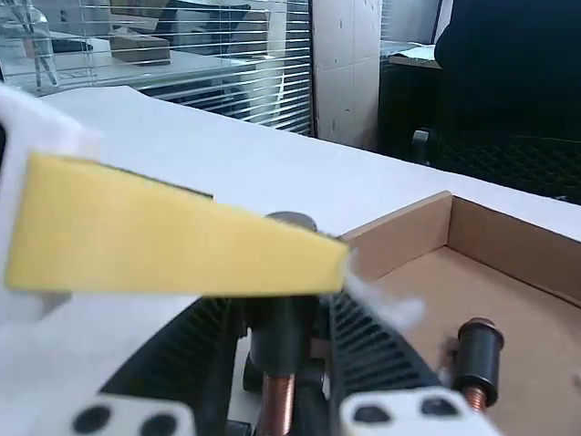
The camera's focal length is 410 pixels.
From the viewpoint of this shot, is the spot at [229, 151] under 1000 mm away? Yes.
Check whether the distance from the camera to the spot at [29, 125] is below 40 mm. No.
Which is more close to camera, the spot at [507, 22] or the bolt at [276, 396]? The bolt at [276, 396].
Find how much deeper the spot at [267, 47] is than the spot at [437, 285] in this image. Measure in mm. Approx. 966 mm.
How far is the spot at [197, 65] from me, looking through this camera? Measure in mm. Approx. 955 mm.
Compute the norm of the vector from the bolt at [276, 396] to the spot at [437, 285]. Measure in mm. Approx. 159 mm.
